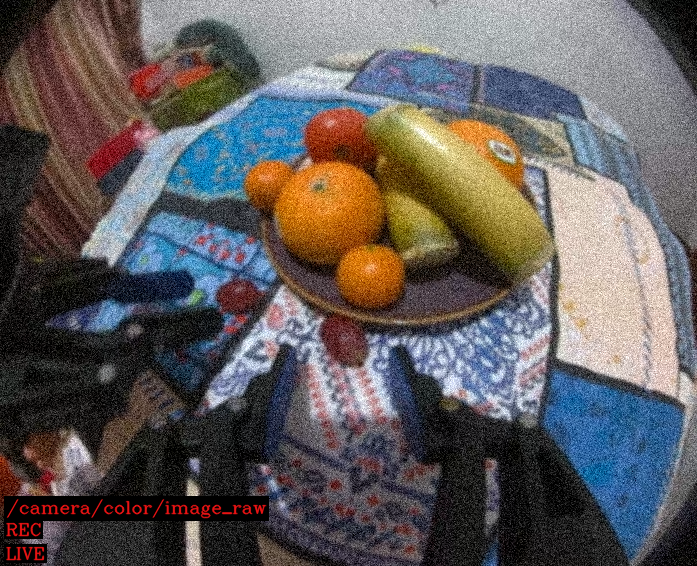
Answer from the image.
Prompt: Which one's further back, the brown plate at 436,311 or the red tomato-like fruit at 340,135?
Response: red tomato-like fruit

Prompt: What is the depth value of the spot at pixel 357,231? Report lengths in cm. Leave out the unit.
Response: 13.6

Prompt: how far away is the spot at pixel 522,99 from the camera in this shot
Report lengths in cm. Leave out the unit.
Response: 29.4

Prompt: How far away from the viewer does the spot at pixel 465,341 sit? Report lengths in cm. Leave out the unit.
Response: 12.7

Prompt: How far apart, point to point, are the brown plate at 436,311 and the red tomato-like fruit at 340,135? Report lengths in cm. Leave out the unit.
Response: 11.7

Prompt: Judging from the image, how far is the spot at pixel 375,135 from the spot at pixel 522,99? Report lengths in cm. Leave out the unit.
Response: 41.9

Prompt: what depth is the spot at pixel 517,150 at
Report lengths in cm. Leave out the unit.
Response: 12.7

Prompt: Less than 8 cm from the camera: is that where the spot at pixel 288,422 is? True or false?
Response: false

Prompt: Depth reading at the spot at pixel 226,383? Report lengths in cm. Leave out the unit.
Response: 13.0

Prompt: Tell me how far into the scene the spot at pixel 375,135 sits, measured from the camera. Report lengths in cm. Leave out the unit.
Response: 12.3

